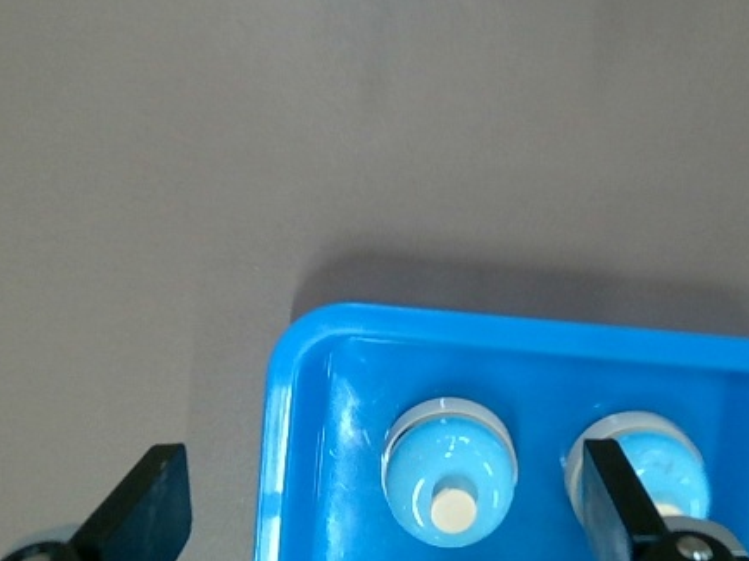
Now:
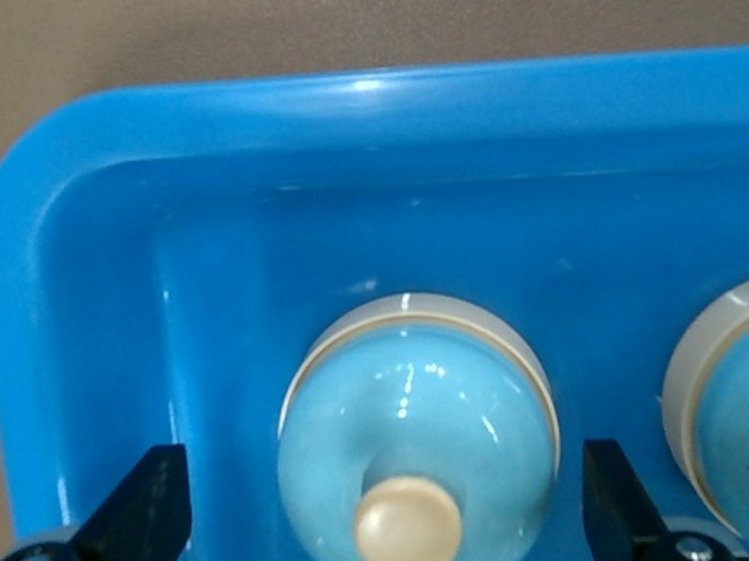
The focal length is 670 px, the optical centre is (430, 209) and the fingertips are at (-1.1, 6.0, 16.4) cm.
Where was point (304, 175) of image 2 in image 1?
[416, 340]
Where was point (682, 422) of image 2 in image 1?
[574, 474]
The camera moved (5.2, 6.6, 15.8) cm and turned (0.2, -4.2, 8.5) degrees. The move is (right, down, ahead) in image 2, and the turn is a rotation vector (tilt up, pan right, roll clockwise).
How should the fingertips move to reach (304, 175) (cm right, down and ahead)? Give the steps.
Match in image 1: (416, 340)
Lens distortion: small
With the camera's turn undone = (416, 340) rotated by (-0.2, 4.2, -8.5) degrees = (485, 340)
Disparity in x = 485 - 304 = 181 px
Pixels from centre = 485 - 430 = 55 px
Depth = (focal length * move right - pixels from centre * move ahead) / disparity = (670 * 5.2 - 55 * 15.8) / 181 = (3484 - 869) / 181 = 2615 / 181 = 14.4 cm
Right of the camera = (x - centre x) * depth / focal length = (304 - 430) * 14.4 / 670 = -2.7 cm
Down from the camera = (y - centre y) * depth / focal length = (175 - 209) * 14.4 / 670 = -0.7 cm
Offset = (right, down, depth) - fingertips = (-2.7, -0.7, 14.4) - (-1.1, 6.0, 16.4) = (-1.6, -6.7, -2.0) cm
Between the fingers? no
